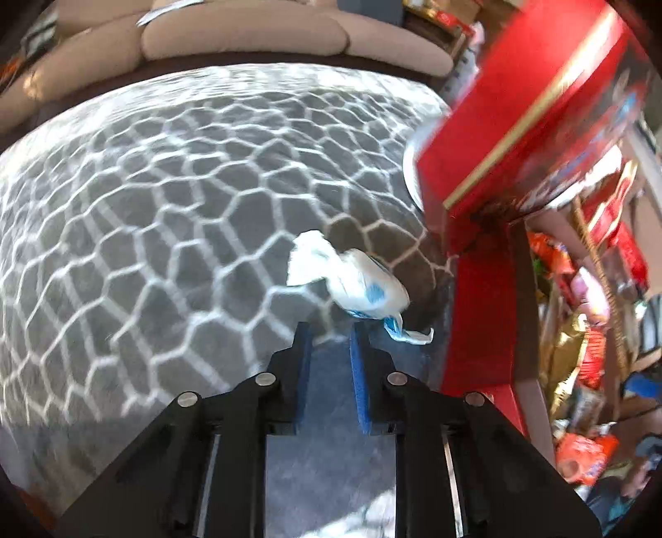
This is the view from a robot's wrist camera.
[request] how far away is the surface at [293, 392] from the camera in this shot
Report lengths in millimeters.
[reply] 75 mm
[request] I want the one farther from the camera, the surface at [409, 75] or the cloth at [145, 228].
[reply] the surface at [409, 75]
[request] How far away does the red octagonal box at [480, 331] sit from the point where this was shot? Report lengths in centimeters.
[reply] 12.7 cm
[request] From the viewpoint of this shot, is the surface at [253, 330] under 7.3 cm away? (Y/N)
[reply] N
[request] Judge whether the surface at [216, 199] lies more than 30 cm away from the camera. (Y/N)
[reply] N
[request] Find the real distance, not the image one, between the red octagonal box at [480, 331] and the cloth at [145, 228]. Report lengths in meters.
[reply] 0.205 m
